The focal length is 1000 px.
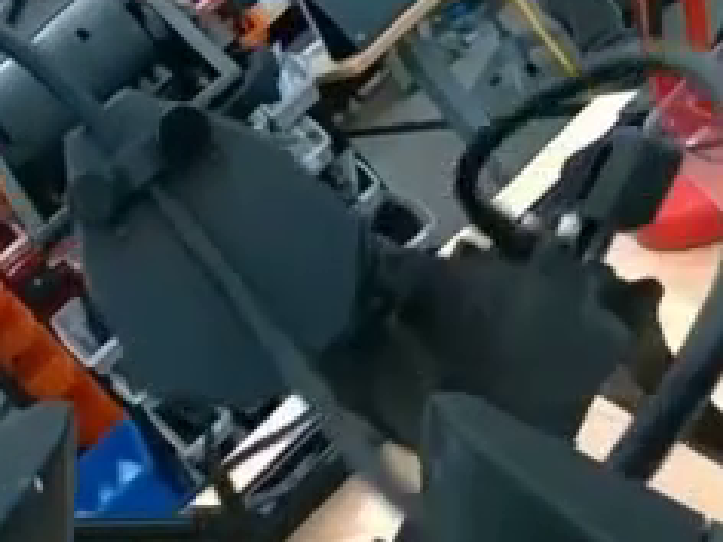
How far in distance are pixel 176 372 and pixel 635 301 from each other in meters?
0.149

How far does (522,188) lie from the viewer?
38.09 inches

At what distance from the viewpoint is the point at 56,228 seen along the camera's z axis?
11.18 inches

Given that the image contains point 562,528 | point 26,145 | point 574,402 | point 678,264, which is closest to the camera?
point 562,528

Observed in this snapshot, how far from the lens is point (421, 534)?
315 millimetres

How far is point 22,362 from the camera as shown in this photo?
265.9 cm

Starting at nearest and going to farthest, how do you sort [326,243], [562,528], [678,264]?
1. [562,528]
2. [326,243]
3. [678,264]

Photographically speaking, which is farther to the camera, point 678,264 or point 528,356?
point 678,264

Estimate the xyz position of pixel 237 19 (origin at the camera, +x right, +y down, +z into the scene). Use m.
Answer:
(-0.315, -0.630, 2.469)

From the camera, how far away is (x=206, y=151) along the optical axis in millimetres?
236

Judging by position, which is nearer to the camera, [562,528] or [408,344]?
[562,528]

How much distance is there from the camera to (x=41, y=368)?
2663 mm

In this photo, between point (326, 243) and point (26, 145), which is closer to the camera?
point (326, 243)

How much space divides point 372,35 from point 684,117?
1.827 m

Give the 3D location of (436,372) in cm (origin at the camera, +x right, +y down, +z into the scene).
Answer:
(1.8, 2.6, 26.9)

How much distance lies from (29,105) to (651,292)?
19.8cm

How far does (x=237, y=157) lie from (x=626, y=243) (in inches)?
22.98

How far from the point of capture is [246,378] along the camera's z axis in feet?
0.772

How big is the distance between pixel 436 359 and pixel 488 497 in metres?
0.178

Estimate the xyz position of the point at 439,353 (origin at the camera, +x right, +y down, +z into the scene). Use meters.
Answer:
(0.019, 0.022, 0.270)

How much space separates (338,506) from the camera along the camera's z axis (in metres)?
0.734

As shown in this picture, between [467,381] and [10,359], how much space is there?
8.559 ft

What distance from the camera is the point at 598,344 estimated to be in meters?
0.267
